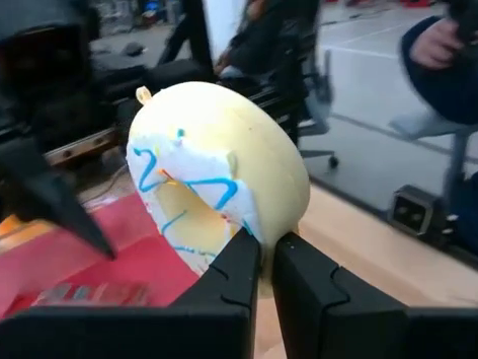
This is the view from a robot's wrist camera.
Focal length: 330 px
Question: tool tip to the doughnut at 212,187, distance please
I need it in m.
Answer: About 0.030 m

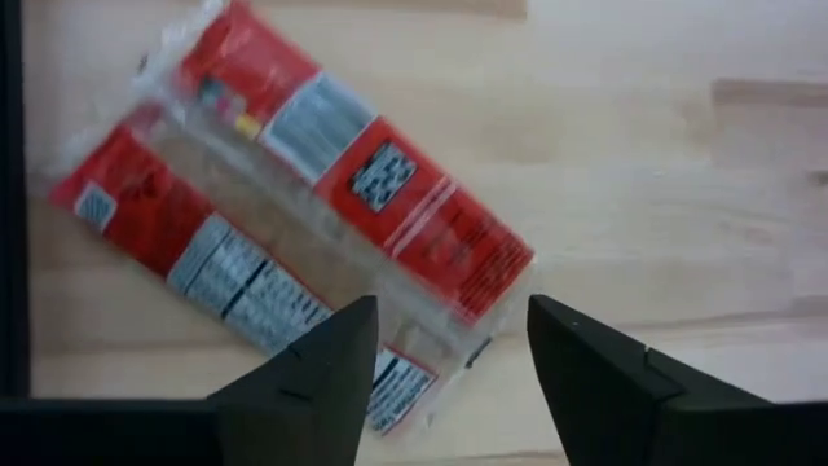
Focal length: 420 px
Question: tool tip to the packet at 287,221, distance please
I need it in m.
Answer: About 0.078 m

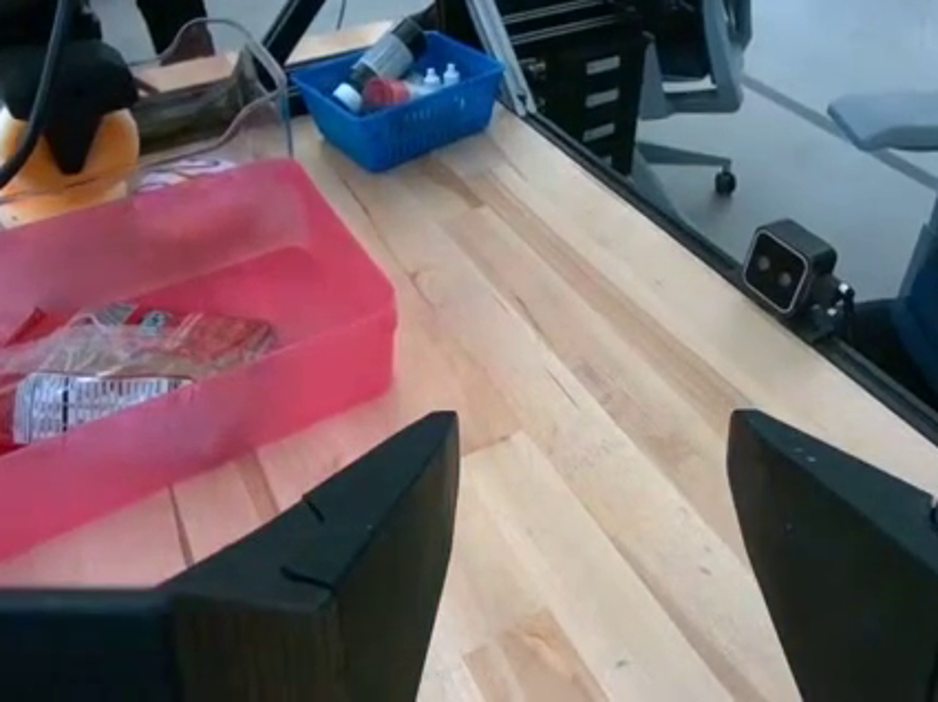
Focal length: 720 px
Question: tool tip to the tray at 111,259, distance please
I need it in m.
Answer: About 0.443 m

